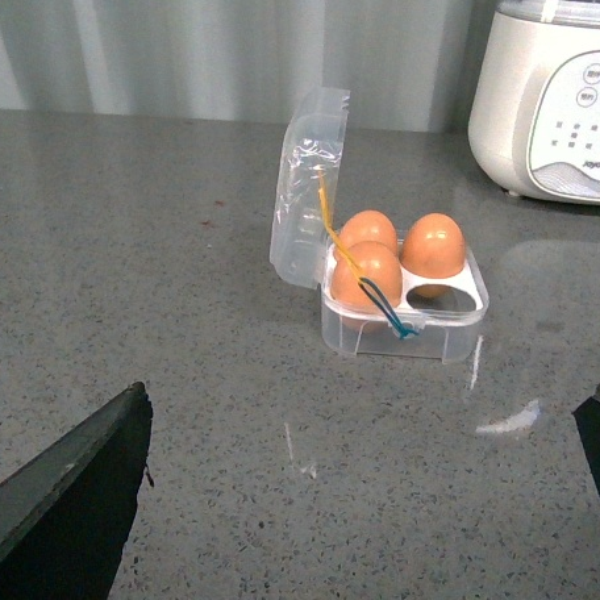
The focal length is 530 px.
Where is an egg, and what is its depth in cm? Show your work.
Pixel: (366, 225)
Edge pixels: (345, 226), (397, 234)
Size in the image = √((397 − 345)² + (234 − 226)²) = 53 px
Physical size ≈ 3.4 cm
Depth = focal length × physical size / size in the image = 530 × 3.4 / 53 = 34.0 cm
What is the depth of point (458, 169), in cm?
61.7
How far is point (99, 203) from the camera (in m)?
0.482
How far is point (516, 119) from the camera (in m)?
0.485
